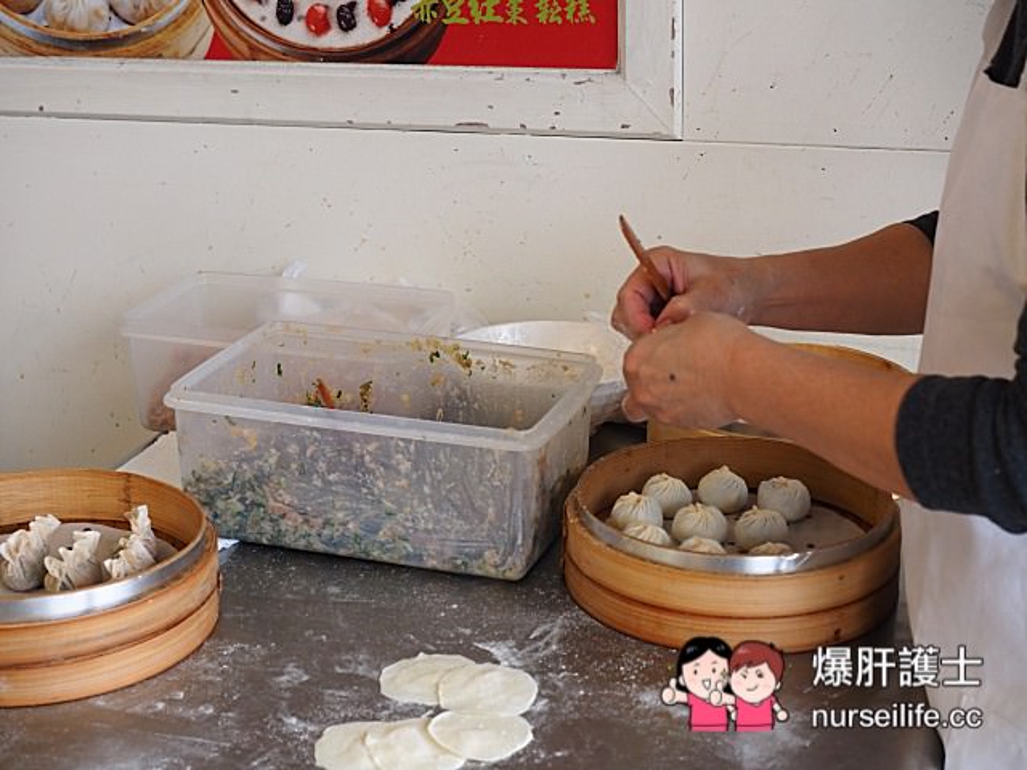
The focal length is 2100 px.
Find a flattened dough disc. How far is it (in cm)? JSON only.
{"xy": [487, 690], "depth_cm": 157.8}
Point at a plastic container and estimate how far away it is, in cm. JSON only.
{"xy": [387, 445], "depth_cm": 172.7}
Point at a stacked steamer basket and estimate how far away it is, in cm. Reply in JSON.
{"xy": [738, 581], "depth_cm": 158.9}
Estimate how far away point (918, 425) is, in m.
1.34
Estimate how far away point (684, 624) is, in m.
1.61
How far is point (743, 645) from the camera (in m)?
1.59
